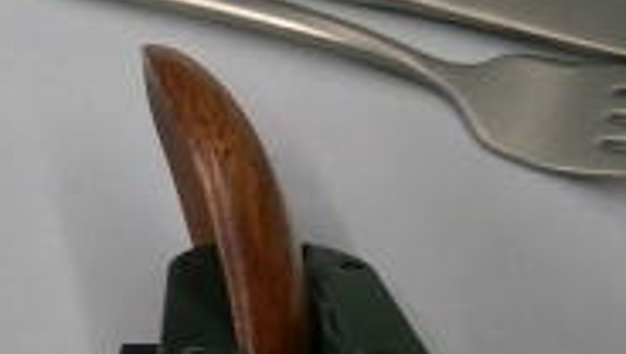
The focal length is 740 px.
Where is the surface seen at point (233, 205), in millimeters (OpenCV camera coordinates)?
(-10, 3, 87)

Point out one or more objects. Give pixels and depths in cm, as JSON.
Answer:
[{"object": "reddish-brown wooden spoon", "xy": [236, 205], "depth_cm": 8.7}]

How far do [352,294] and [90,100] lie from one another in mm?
74

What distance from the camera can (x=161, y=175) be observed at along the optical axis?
0.131 m

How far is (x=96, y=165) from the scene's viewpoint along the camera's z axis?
131 millimetres

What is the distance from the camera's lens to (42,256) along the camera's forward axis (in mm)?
122

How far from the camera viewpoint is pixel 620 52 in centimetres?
14.4

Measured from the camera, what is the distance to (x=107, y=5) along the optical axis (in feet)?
0.486

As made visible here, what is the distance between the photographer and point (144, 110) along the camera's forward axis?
0.449 ft

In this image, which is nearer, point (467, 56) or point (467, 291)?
point (467, 291)

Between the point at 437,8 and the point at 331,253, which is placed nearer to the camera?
the point at 331,253

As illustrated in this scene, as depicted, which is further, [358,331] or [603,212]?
[603,212]

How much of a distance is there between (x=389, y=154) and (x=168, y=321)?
0.067 m

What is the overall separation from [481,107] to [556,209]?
0.022 m

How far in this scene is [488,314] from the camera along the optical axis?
12.4cm

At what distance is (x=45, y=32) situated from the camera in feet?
0.473

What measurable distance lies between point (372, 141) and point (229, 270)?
59 millimetres

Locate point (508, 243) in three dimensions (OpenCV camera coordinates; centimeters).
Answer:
(3.2, 1.1, 13.0)
